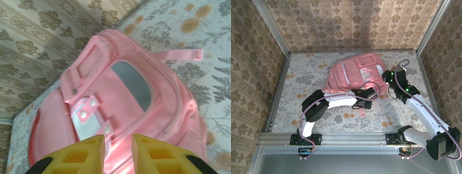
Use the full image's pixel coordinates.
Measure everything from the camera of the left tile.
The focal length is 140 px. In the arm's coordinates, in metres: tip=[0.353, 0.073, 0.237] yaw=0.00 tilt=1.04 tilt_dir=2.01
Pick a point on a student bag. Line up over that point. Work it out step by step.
Student bag: at (162, 105)
Going straight down, the gripper lands at: (190, 148)
Gap right in the image ≈ -0.002 m
Gap up in the image ≈ 0.055 m
Image right, in the arm's axes = (cos(yaw), sin(yaw)) = (cos(0.00), sin(0.00)) = (1.000, 0.000)
Image up, in the arm's axes = (-sin(yaw), cos(yaw)) = (0.000, 1.000)
Move = gap right × image right + gap up × image up = -0.002 × (1.000, 0.000) + 0.055 × (0.000, 1.000) = (-0.002, 0.055) m
New position = tip + move = (0.353, 0.073) + (-0.002, 0.055) = (0.351, 0.128) m
Length of the move = √((-0.002)² + 0.055²) = 0.055 m
Lined up before the move (within 0.02 m)? 0.055 ≥ 0.02, so no
